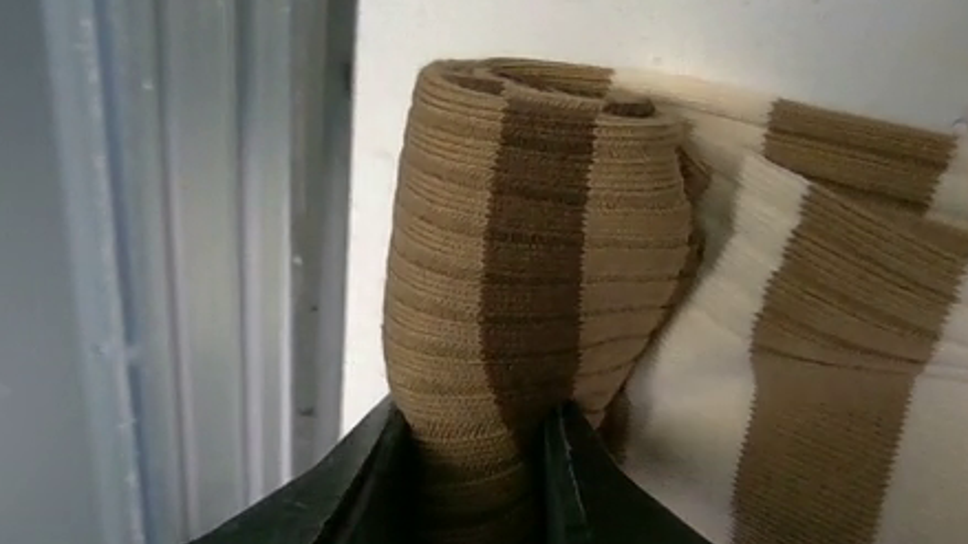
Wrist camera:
How far do I shift left or right to line up with the brown sock at (539, 247)? A rough figure will do. Tell me briefly. Don't guess: give "skip" if it isn't shown.
Looks like 1 cm to the right.
